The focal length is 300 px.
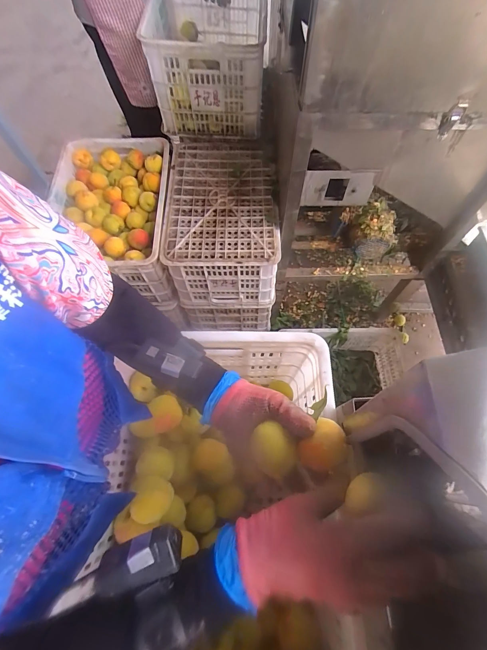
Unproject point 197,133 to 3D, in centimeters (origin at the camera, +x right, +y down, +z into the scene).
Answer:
(-15.4, -64.9, 102.5)

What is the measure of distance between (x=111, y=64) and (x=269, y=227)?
75.8cm

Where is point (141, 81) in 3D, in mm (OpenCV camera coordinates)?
(-334, -808, 1004)

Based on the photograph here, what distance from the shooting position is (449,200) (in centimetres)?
84.3

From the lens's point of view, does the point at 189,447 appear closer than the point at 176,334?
No

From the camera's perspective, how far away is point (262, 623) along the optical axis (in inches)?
18.98

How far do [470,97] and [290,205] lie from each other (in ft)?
1.496

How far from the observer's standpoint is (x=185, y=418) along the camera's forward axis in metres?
0.549

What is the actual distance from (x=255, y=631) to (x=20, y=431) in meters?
0.504

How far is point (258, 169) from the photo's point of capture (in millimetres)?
973

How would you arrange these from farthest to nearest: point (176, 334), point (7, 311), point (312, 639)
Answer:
point (312, 639)
point (176, 334)
point (7, 311)

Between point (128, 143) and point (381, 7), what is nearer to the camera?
point (381, 7)

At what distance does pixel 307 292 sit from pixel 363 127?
988 millimetres

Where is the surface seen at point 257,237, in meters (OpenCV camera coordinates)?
(0.044, -0.259, 0.886)

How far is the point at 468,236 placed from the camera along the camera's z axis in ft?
3.384

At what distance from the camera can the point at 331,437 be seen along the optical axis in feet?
1.053

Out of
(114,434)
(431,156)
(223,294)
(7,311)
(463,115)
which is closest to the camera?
(7,311)

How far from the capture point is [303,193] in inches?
31.24

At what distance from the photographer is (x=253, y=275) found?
36.08 inches

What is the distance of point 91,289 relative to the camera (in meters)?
0.311

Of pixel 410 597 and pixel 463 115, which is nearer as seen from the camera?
pixel 410 597

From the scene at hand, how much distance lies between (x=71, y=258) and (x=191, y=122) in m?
0.943

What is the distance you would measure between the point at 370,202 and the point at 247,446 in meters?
0.976
